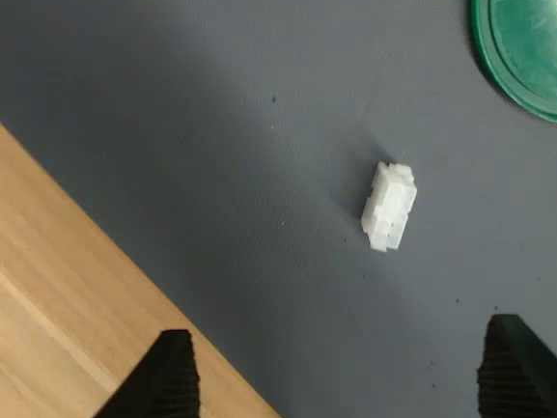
Operator: Once the image is turned upside down by a half-turn rotation, is the white terminal on the right or left of the green lid?
Robot: Right.
Operator: Scanning the image column by column from right to left, which do you reach first, the white terminal or the green lid?
Robot: The green lid.
Operator: If the picture were mirrored top-to-bottom, would the white terminal then sit nearer the top edge than the green lid?
Robot: Yes.
